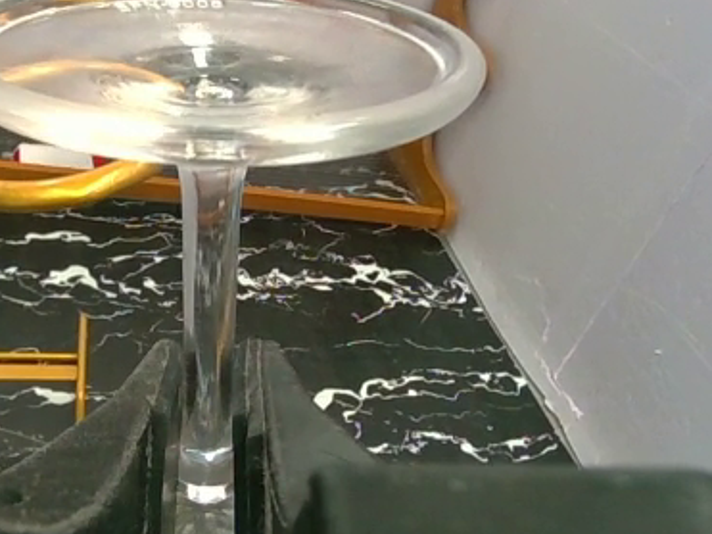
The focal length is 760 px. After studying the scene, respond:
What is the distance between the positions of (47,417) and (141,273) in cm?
16.2

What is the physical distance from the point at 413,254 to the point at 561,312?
152mm

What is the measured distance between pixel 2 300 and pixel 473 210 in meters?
0.43

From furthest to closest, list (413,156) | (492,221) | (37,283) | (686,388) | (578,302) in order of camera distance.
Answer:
1. (413,156)
2. (492,221)
3. (578,302)
4. (37,283)
5. (686,388)

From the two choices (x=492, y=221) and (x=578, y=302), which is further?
(x=492, y=221)

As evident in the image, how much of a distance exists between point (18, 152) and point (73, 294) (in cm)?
18.8

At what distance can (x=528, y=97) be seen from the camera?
67.7 centimetres

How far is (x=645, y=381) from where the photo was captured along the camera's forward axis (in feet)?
1.75

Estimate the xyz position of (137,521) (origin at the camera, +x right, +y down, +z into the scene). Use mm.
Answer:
(-21, 25, 71)

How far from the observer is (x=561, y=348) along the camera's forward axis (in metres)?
0.61

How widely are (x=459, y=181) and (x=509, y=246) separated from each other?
109 millimetres

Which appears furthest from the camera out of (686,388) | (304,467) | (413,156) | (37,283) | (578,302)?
(413,156)

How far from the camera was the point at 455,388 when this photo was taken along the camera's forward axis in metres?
0.58

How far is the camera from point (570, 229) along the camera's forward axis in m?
0.62

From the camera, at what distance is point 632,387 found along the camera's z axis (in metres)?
0.55

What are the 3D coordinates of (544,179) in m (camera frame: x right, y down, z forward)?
(0.154, -0.072, 0.650)

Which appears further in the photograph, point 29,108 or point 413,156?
point 413,156

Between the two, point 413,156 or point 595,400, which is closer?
point 595,400

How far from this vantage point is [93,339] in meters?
0.52

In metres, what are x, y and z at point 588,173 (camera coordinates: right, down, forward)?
(0.175, -0.071, 0.603)

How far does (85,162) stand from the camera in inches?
25.88

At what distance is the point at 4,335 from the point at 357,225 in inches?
13.67

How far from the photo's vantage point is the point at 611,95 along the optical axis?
23.05 inches
